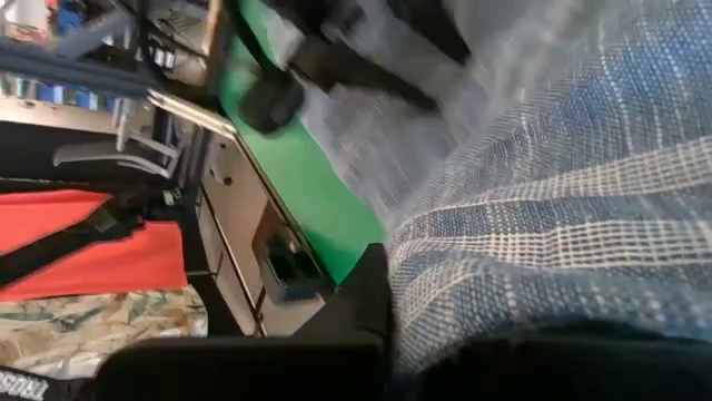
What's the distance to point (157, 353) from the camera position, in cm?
3.4 centimeters
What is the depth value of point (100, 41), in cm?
50.1 centimeters
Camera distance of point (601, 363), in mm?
35 millimeters
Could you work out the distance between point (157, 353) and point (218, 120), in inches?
22.6 inches
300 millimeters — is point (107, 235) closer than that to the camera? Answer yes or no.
no
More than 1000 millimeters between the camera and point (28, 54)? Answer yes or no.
no
